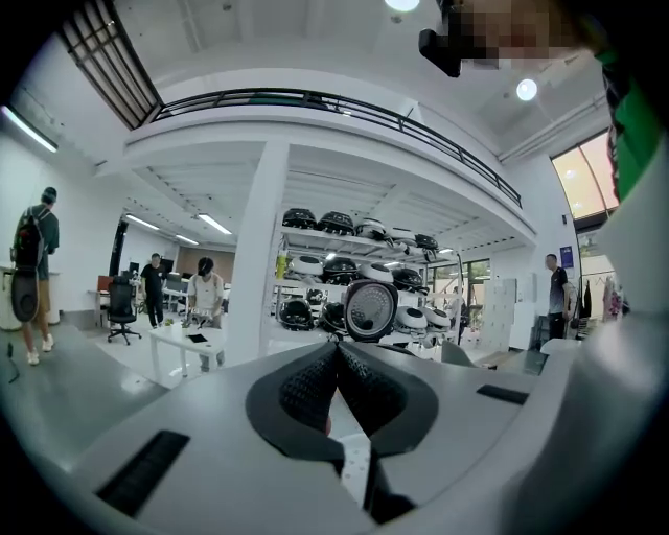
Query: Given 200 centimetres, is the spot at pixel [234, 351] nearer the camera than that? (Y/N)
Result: Y
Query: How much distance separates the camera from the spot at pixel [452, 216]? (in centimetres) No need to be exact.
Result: approx. 259 centimetres
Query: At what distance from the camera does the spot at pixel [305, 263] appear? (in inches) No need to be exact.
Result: approx. 50 inches
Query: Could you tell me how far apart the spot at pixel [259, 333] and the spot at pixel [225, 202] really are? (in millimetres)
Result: approx. 2999 millimetres
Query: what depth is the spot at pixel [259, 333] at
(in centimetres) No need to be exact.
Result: approx. 110 centimetres
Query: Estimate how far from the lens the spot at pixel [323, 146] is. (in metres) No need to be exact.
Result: approx. 1.25 metres
